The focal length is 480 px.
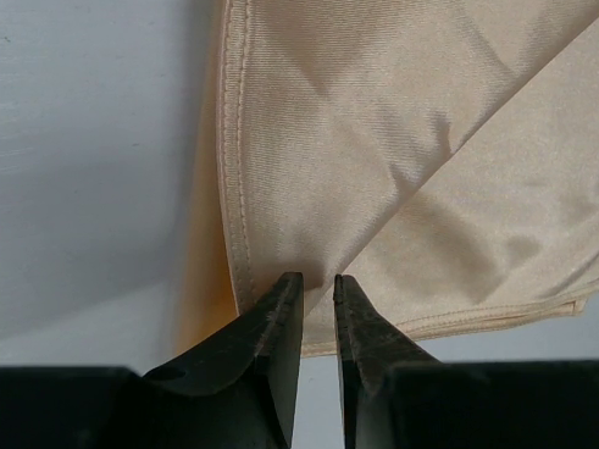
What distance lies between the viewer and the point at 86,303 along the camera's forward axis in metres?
0.149

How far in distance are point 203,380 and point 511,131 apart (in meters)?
0.162

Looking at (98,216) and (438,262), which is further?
(438,262)

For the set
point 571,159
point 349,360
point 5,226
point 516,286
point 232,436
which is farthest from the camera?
point 516,286

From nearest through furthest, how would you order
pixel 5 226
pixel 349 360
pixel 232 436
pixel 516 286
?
pixel 232 436 → pixel 349 360 → pixel 5 226 → pixel 516 286

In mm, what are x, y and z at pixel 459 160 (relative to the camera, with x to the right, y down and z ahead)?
(61, -24, 179)

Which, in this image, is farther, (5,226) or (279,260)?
(279,260)

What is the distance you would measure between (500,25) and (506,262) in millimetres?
109

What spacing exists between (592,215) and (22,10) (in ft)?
0.811

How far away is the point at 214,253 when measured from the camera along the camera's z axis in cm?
15.9

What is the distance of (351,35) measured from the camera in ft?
0.452

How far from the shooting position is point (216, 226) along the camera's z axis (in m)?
0.155

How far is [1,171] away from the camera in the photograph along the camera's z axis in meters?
0.125

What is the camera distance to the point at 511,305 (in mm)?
235

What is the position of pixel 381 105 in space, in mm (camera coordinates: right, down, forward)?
(26, -38, 152)

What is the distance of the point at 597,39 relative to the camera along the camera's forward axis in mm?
181

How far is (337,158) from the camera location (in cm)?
15.3

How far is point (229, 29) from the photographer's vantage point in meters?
0.126

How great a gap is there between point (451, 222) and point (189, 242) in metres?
0.103

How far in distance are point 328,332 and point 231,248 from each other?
0.058 meters

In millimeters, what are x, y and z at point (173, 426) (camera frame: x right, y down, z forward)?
(-12, 19, 46)

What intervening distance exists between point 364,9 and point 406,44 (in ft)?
0.063

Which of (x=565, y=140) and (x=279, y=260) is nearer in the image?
(x=279, y=260)
